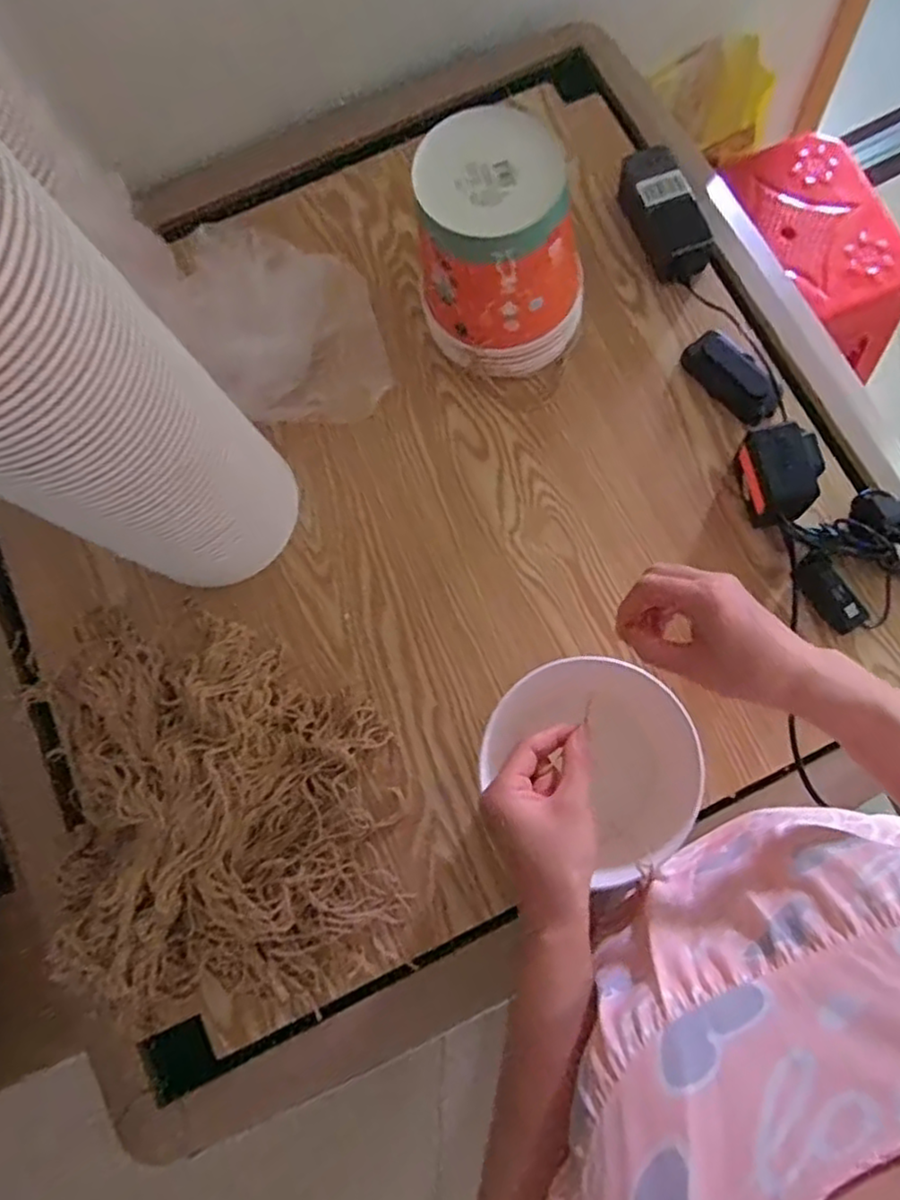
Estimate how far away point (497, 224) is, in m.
0.565
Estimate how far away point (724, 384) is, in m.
0.681
